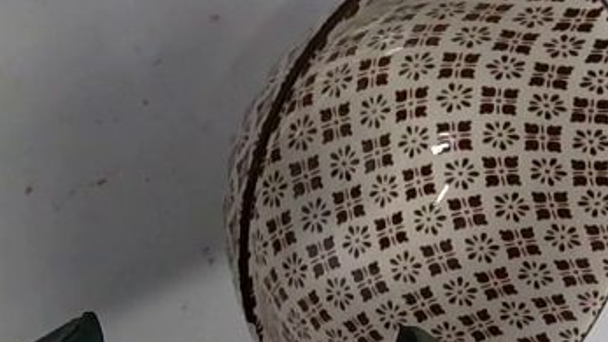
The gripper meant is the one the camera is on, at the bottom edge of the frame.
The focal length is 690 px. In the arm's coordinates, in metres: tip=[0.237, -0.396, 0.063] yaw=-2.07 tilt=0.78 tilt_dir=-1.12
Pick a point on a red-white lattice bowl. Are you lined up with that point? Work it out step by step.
Red-white lattice bowl: pixel (438, 160)
Spot straight below the gripper: (247, 338)
Error right in the picture ≈ 0.079 m
Error up in the picture ≈ 0.031 m
Picture right, in the arm's axes = (cos(yaw), sin(yaw)) = (cos(-2.07), sin(-2.07)) = (-0.479, -0.878)
Picture up, in the arm's axes = (-sin(yaw), cos(yaw)) = (0.878, -0.479)
Move = error right · picture right + error up · picture up = 0.079 · (-0.479, -0.878) + 0.031 · (0.878, -0.479) = (-0.011, -0.084) m
New position = tip + move = (0.237, -0.396) + (-0.011, -0.084) = (0.226, -0.480) m
Length of the move = √((-0.011)² + (-0.084)²) = 0.085 m
Lined up (within 0.02 m)? 0.085 ≥ 0.02, so no
